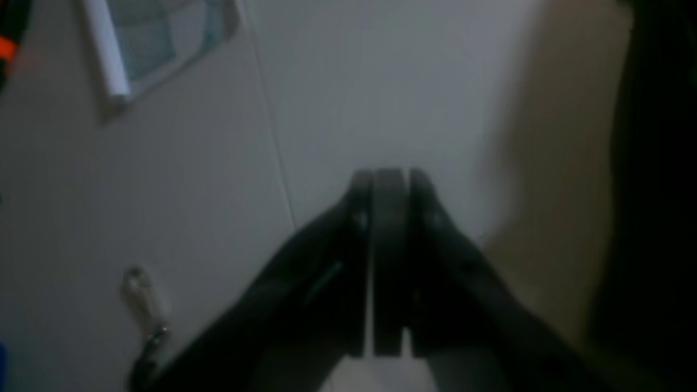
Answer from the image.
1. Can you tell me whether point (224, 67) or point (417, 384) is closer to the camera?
Point (417, 384).
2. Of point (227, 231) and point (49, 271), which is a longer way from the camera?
Point (49, 271).
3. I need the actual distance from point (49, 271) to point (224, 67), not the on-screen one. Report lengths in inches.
~7 inches.
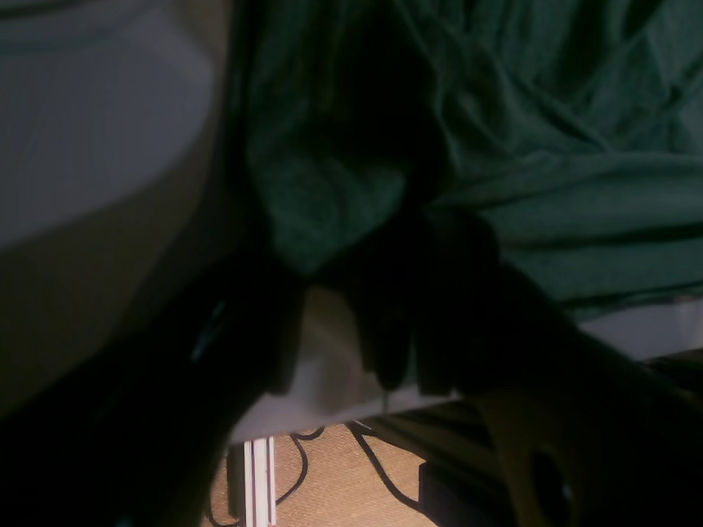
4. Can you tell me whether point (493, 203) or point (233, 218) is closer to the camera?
Point (233, 218).
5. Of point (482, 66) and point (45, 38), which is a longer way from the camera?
Point (482, 66).
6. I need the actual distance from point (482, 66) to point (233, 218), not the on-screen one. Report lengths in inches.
~4 inches.
